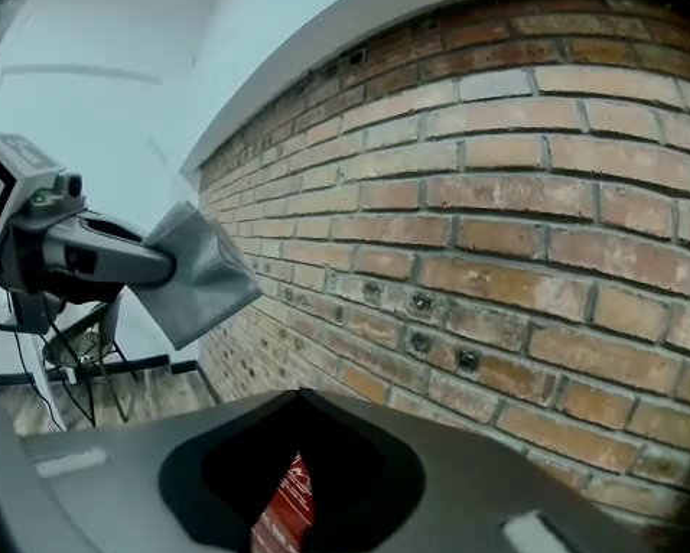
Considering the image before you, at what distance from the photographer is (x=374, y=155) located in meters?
0.391

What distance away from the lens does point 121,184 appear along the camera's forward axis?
0.860 metres

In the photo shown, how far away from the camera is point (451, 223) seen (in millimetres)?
317

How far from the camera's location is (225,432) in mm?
56

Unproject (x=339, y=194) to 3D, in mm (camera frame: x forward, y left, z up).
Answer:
(445, 7, 173)

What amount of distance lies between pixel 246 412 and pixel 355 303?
363 mm

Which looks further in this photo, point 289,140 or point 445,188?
point 289,140

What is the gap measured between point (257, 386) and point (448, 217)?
78.0cm

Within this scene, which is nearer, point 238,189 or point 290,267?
point 290,267

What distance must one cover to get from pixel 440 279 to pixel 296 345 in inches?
15.39

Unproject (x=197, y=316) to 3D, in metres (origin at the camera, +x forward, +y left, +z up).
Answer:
(0.158, 0.126, -0.035)

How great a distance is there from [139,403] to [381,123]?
172.5 cm

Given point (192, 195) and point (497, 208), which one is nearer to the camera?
point (497, 208)

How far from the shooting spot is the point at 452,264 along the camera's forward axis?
0.317 m

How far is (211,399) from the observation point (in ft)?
3.573

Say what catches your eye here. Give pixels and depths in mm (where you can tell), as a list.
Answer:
- box (282,514)
- cloth (199,277): 156 mm

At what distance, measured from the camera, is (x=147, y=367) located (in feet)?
3.720

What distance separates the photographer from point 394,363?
14.71 inches
